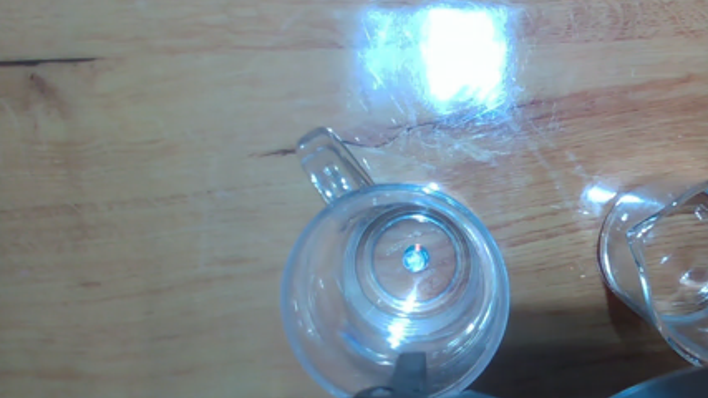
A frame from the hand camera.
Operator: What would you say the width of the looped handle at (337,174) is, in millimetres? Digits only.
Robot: 27
